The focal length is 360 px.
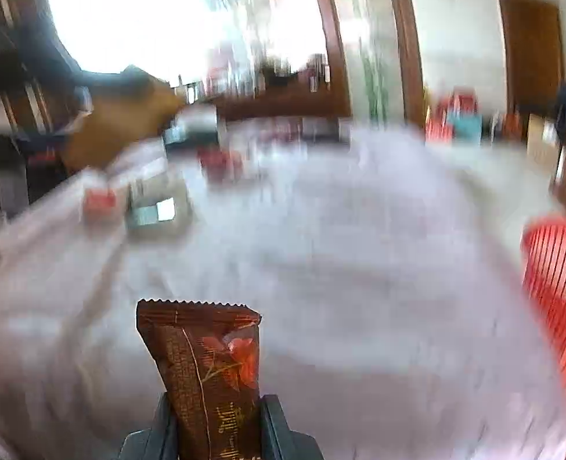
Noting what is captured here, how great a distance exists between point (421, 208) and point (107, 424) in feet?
1.281

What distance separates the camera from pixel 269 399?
0.349 ft

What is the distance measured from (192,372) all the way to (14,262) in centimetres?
50.0

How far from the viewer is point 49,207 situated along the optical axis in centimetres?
64.5

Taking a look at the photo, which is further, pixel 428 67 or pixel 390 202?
pixel 428 67

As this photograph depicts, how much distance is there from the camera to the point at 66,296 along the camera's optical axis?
32.3 centimetres

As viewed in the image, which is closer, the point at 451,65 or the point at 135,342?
the point at 135,342

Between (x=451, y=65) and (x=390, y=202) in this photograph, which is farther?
(x=451, y=65)

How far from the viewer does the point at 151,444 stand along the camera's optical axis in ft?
0.249

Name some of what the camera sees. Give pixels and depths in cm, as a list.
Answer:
- table (339,258): 32.7 cm

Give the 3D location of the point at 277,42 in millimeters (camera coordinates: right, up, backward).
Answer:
(32, 1676, -2861)

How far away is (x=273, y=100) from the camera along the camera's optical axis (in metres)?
1.113

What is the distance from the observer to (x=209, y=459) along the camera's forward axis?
0.296 feet

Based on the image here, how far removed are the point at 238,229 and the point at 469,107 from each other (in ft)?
13.896

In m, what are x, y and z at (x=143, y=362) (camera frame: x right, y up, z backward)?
(-0.100, -0.094, -0.230)

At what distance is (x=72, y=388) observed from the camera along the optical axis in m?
0.215

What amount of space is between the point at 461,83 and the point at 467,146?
1.000m

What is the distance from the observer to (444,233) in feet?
1.140
